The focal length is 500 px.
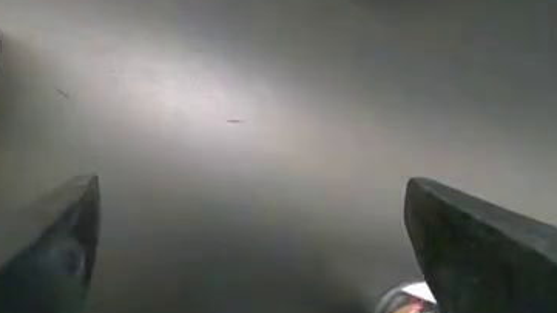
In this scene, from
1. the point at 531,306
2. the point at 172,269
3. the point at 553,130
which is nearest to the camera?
the point at 531,306

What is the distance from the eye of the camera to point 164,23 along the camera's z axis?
30.6 cm

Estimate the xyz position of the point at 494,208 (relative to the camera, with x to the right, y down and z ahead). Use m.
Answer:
(0.037, 0.009, 0.095)

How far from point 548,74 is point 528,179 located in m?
0.066

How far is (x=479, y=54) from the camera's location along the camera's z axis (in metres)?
0.319

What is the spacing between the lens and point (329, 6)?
0.316 m

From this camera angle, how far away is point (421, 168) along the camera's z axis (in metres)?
0.306

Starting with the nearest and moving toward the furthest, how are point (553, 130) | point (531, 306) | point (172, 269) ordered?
point (531, 306), point (172, 269), point (553, 130)

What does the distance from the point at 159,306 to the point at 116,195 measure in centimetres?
6.7

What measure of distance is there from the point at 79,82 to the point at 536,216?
27.8cm

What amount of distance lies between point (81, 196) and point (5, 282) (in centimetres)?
2.8

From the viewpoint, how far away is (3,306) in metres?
0.063

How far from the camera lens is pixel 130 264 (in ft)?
0.932

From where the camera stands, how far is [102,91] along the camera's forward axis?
0.297 m

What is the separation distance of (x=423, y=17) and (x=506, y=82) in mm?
62

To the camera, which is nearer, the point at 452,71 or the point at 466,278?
the point at 466,278

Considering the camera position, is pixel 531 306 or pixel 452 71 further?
pixel 452 71

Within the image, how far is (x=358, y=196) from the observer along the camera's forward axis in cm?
30.1

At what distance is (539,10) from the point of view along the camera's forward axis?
326mm

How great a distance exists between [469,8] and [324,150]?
0.129 meters

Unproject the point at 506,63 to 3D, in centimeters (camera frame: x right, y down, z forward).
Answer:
(13.6, -5.7, 31.9)

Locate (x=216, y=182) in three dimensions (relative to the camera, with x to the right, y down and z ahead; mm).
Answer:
(-37, 15, 295)

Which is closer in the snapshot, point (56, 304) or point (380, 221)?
point (56, 304)
